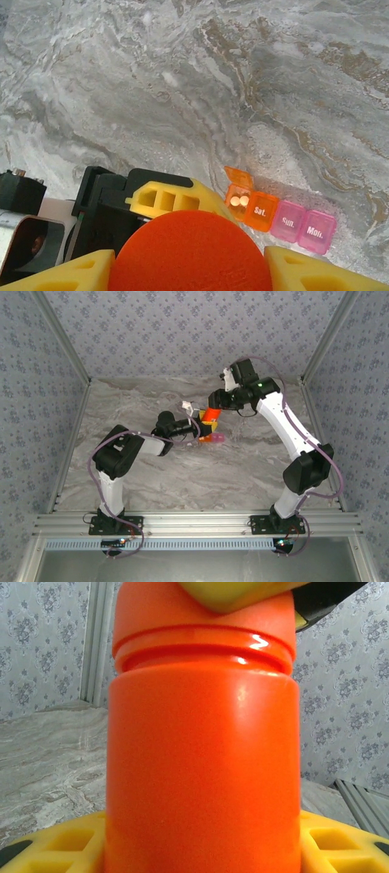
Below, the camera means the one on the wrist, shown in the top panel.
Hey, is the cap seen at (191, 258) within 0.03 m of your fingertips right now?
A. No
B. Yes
B
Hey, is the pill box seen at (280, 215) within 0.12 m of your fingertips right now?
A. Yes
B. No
B
